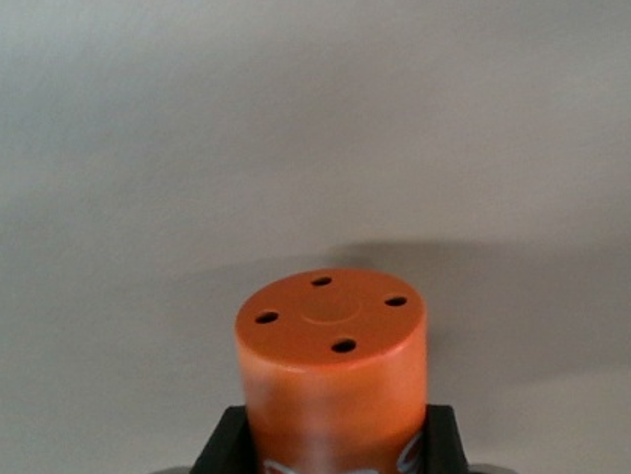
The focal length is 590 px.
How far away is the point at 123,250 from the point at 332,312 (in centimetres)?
7.9

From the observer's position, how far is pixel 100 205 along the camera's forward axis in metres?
0.179

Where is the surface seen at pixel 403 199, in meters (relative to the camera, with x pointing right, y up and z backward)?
(0.025, 0.011, -0.165)

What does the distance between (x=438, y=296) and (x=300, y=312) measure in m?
0.056

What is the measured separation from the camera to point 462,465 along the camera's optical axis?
0.126 meters

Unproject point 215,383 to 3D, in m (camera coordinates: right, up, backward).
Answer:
(-0.033, -0.049, -0.201)

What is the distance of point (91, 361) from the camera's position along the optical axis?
204 mm

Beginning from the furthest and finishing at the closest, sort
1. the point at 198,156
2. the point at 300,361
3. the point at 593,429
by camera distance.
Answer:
the point at 593,429, the point at 198,156, the point at 300,361

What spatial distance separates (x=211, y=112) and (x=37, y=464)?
0.152m

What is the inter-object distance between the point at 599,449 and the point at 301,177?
0.137 m

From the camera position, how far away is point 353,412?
0.123 meters

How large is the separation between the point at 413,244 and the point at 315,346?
0.057 meters

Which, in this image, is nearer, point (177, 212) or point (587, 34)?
point (587, 34)

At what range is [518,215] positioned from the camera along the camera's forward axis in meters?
0.162

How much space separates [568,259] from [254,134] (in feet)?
0.318

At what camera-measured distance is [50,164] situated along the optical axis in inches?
6.89

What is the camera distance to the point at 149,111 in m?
0.164

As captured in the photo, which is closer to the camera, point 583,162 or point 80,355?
point 583,162

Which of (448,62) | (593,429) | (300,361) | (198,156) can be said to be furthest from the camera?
(593,429)

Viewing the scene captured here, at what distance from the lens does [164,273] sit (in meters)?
0.186

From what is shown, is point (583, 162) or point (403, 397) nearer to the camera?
point (403, 397)

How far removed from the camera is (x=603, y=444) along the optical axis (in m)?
0.192

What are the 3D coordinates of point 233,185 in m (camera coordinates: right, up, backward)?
(-0.023, 0.015, -0.170)
